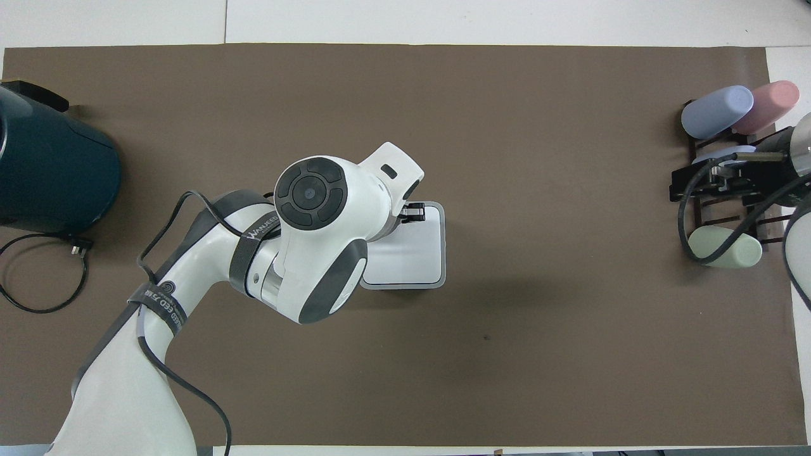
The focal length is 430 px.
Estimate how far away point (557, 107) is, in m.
0.882
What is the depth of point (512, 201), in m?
0.861
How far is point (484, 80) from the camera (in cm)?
88.9
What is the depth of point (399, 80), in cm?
89.0
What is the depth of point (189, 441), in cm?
35.8
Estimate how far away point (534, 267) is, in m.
0.849
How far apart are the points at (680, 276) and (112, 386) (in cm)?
91.8
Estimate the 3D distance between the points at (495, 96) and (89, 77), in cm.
83.6
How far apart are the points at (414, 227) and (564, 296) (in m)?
0.340
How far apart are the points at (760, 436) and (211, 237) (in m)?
1.012
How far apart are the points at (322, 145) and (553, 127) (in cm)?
47.0
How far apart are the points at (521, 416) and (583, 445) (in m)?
0.127
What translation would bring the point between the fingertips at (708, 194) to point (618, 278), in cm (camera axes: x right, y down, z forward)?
3.8, 14.2, 30.7
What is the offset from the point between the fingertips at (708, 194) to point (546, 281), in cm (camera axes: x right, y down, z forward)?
-10.2, 14.6, 30.5
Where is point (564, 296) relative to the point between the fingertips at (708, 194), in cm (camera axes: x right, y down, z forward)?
-6.7, 17.4, 30.3
